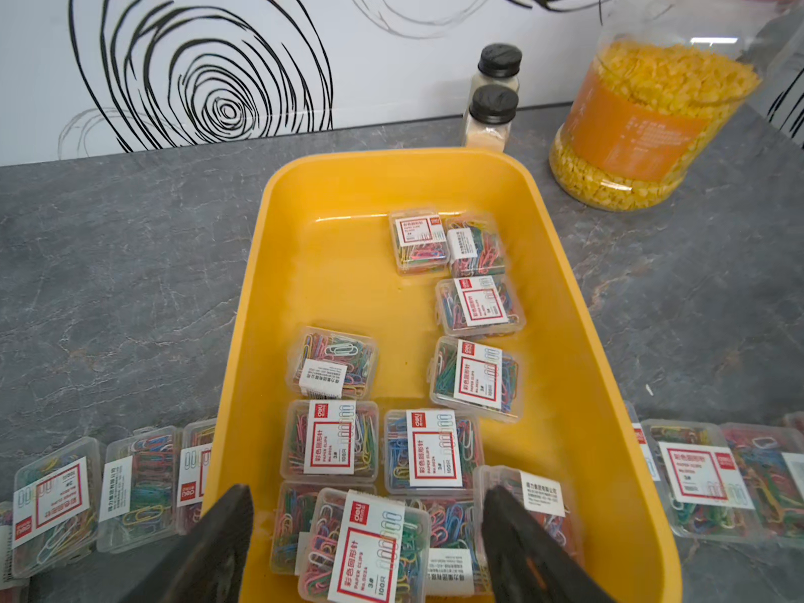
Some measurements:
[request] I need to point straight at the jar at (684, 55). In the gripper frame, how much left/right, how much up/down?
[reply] Right 10.0 inches; up 5.2 inches.
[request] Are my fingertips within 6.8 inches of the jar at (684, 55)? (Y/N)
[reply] N.
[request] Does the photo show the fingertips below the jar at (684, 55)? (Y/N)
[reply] Y.
